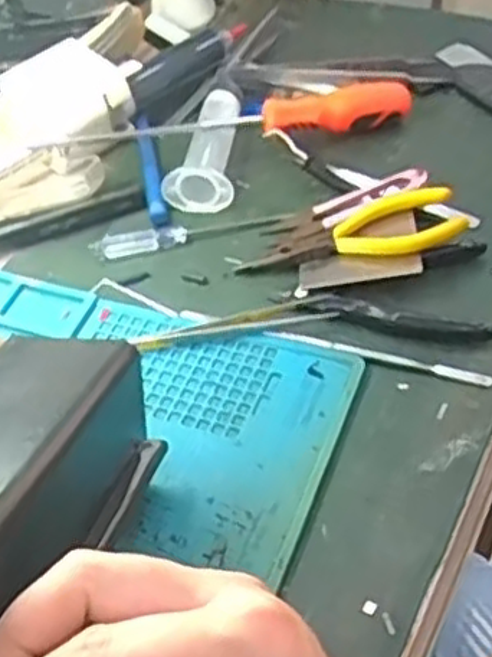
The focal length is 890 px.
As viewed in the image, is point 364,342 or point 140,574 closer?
point 140,574

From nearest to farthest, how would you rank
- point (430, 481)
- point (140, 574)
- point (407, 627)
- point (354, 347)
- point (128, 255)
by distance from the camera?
point (140, 574) → point (407, 627) → point (430, 481) → point (354, 347) → point (128, 255)

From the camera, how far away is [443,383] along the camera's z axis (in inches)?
17.83

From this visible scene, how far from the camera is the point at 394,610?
1.212 ft

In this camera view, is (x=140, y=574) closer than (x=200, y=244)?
Yes

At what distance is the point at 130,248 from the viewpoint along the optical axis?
0.541 m

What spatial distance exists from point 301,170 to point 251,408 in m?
0.191

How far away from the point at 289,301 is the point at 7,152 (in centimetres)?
24.5

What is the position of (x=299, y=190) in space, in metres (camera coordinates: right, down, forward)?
(0.034, -0.085, 0.572)

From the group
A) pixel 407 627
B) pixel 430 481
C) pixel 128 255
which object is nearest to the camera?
pixel 407 627

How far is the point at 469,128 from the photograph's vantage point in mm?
609

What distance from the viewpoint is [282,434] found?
0.441m

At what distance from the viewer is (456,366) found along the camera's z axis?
458 millimetres

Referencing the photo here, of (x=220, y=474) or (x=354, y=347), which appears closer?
(x=220, y=474)

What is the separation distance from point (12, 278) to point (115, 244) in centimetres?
6.5

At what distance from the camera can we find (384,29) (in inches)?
27.87

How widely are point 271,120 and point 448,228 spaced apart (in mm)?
146

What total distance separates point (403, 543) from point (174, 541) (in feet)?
0.342

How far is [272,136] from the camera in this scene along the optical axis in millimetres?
594

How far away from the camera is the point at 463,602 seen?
0.627m

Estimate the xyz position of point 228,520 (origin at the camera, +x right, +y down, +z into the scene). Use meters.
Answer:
(-0.008, 0.089, 0.407)

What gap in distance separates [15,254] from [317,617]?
0.973ft

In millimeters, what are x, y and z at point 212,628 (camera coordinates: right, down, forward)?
(-9, 80, 230)
